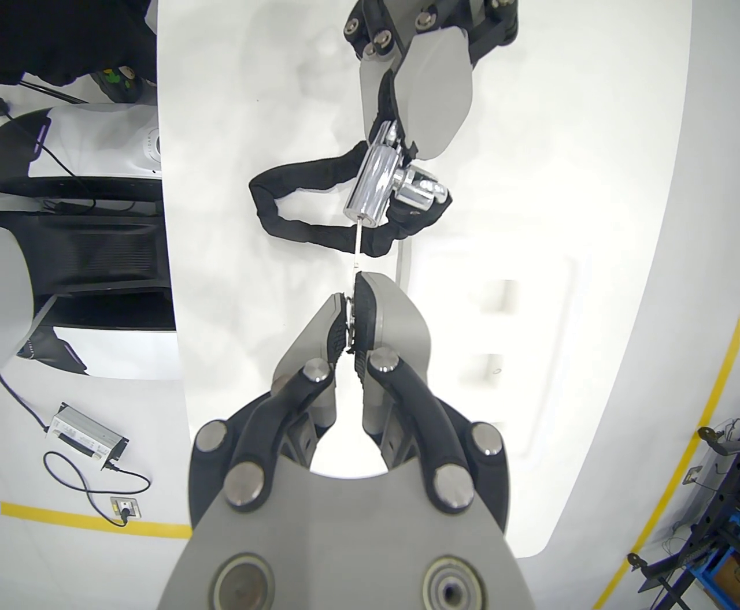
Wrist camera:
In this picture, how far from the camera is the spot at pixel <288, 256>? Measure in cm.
32.0

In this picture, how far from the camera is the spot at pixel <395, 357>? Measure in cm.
8.2

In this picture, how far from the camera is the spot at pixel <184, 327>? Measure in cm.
33.9

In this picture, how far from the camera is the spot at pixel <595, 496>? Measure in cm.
133.1

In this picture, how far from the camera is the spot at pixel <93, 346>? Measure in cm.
58.1

